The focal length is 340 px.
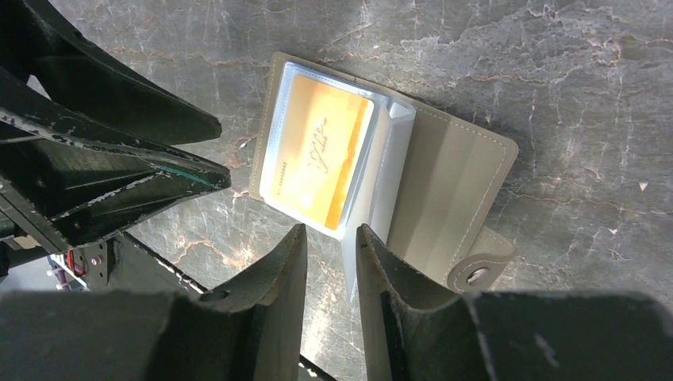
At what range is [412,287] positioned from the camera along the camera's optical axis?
3.13 inches

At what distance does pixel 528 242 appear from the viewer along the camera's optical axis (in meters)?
0.180

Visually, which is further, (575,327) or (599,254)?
(599,254)

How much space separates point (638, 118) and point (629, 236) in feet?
0.178

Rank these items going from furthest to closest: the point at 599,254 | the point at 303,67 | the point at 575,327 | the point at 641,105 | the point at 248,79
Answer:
the point at 248,79
the point at 303,67
the point at 599,254
the point at 641,105
the point at 575,327

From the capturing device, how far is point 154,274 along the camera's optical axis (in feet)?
1.171

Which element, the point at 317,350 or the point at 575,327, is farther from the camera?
the point at 317,350

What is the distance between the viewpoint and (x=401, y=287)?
0.080 metres

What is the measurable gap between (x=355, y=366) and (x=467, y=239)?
0.140m

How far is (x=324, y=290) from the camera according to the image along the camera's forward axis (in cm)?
25.4

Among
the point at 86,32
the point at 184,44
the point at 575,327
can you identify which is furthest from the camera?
the point at 86,32

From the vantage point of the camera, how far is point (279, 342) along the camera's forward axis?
0.074 meters

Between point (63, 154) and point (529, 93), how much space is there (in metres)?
0.209

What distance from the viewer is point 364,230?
134 mm

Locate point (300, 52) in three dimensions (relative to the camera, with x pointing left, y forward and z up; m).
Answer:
(0.022, 0.215, 0.087)

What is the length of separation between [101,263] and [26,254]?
7.5 cm

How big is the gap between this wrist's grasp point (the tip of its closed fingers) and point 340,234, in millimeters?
73

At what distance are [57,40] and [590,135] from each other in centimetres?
24.7

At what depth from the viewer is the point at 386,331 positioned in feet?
0.203

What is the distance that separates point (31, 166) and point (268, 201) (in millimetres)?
130

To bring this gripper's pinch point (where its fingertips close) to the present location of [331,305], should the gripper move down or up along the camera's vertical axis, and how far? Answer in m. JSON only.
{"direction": "down", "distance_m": 0.068}

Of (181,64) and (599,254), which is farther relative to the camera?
(181,64)

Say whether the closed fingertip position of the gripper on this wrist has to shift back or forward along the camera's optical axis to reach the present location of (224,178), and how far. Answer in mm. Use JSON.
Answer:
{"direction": "forward", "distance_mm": 35}

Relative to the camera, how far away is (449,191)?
186 mm

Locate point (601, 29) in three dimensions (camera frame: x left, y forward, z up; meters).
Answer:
(-0.114, 0.145, 0.069)

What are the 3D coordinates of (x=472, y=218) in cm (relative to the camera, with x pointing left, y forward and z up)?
(-7.4, 18.4, -1.4)

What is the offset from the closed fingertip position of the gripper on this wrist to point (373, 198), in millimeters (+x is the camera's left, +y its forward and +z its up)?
(-24, 51, 13)
